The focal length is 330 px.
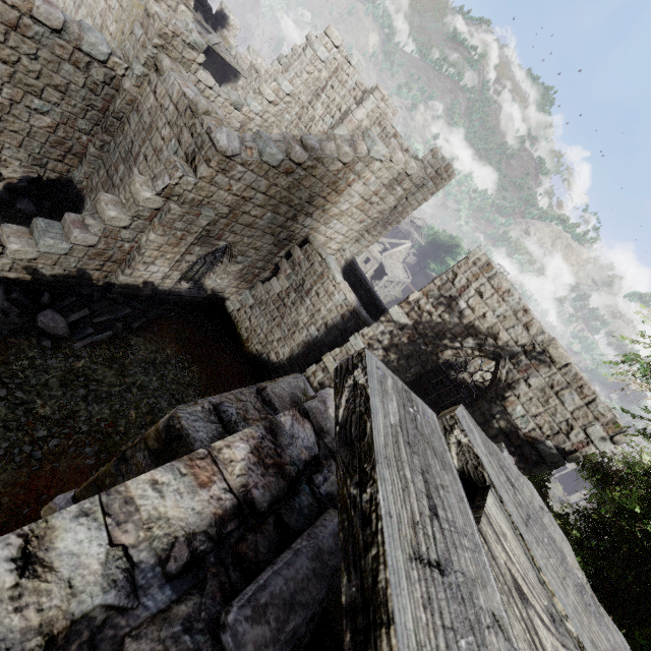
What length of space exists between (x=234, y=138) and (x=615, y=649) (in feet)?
35.0

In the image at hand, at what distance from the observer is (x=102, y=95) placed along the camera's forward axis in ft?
34.7

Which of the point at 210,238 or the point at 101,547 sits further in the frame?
the point at 210,238

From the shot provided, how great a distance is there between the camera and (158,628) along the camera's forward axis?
3.08 ft

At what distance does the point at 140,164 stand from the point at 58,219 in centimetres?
450

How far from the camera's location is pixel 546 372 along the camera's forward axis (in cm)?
867

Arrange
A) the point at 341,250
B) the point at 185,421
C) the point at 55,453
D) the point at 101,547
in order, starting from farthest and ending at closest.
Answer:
the point at 341,250
the point at 55,453
the point at 185,421
the point at 101,547

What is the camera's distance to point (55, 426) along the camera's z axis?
8.19 m

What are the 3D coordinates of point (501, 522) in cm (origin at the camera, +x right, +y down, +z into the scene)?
(80, 89, 148)

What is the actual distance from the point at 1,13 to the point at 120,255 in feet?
20.4

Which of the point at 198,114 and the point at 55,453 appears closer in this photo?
the point at 55,453

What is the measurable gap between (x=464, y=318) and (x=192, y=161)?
29.7 feet

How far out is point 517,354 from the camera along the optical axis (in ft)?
29.5

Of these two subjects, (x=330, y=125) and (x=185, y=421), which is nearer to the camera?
(x=185, y=421)

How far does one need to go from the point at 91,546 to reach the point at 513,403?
10160 millimetres

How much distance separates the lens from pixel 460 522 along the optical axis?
1.06 metres

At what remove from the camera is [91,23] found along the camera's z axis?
12.4m

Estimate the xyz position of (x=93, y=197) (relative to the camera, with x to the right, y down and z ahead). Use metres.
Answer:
(-8.67, -4.76, 12.15)

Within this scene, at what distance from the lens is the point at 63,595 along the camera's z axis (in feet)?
2.76

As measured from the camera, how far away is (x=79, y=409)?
8.82 m

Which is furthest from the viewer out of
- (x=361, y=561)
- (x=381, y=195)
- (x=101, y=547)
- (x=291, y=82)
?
(x=291, y=82)

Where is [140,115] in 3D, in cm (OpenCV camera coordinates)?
(-602, -685, 1061)

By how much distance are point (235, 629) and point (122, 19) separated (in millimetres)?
16868
